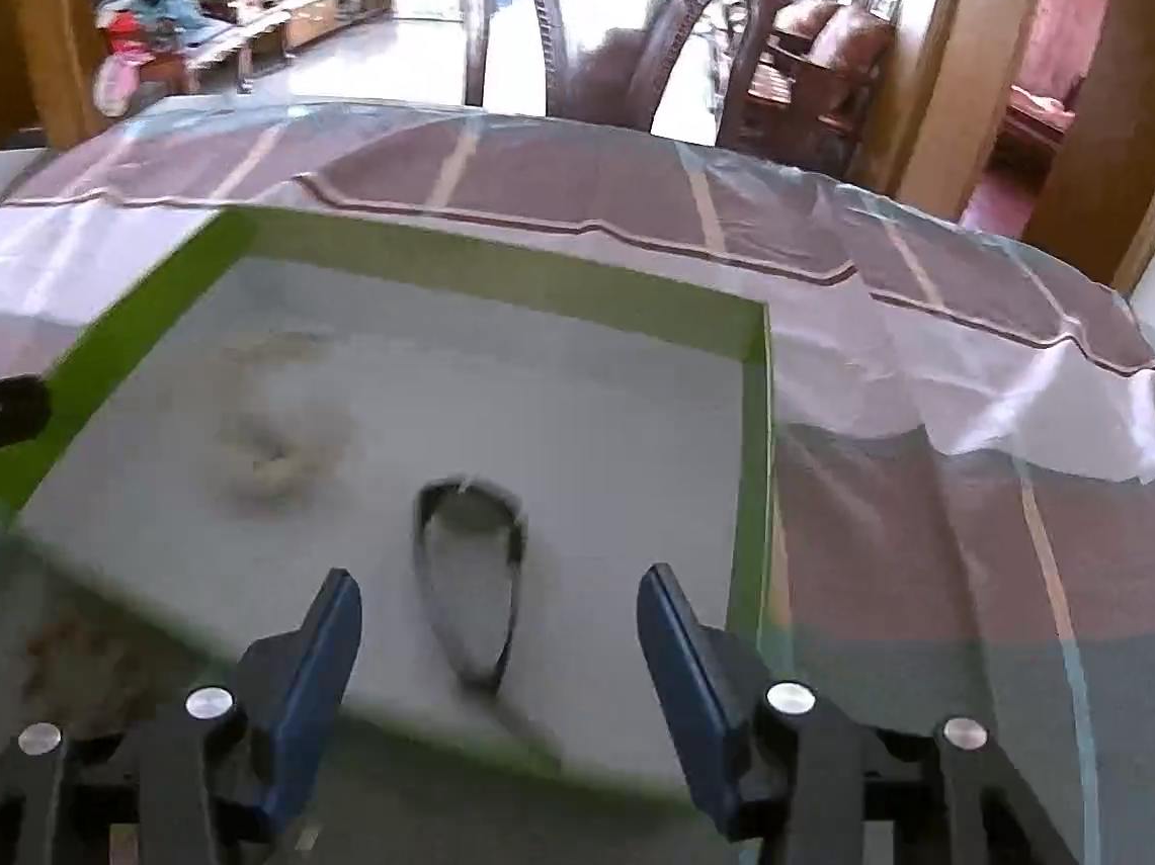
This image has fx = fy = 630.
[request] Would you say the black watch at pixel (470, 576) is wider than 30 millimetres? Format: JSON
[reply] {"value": true}
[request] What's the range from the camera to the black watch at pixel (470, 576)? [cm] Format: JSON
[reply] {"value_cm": 24.0}
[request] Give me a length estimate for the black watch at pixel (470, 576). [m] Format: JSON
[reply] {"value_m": 0.080}
